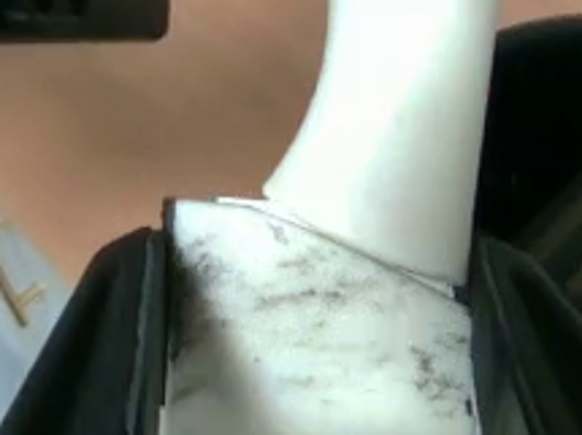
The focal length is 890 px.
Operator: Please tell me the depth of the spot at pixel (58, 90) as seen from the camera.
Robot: 66.0 cm
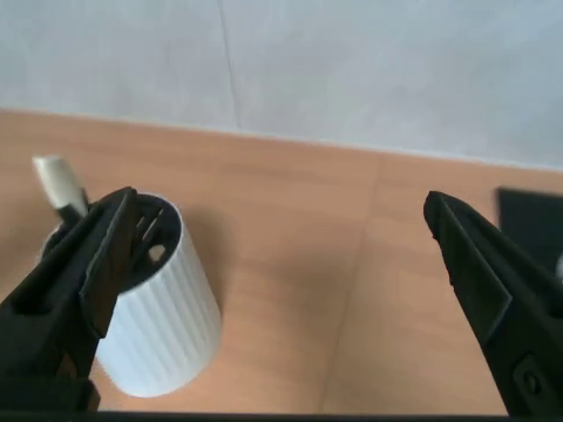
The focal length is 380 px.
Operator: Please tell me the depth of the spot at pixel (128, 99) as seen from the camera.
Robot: 93.9 cm
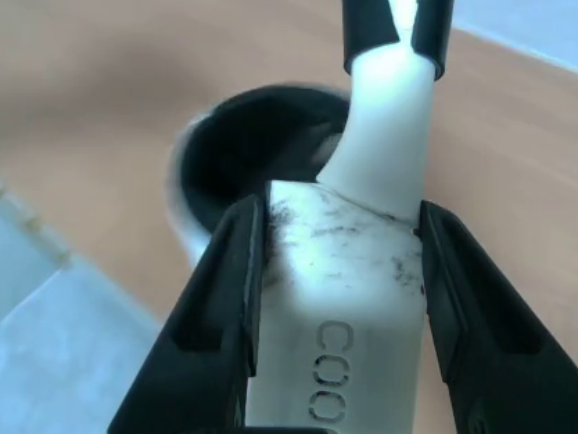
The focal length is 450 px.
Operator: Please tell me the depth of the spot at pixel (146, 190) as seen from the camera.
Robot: 55.5 cm
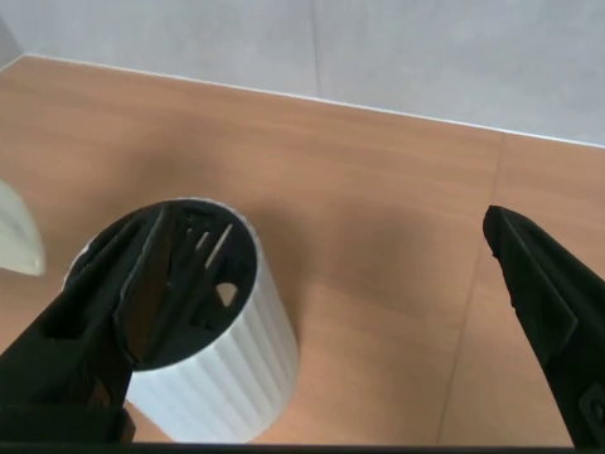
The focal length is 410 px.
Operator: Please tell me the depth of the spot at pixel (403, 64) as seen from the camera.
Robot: 67.2 cm
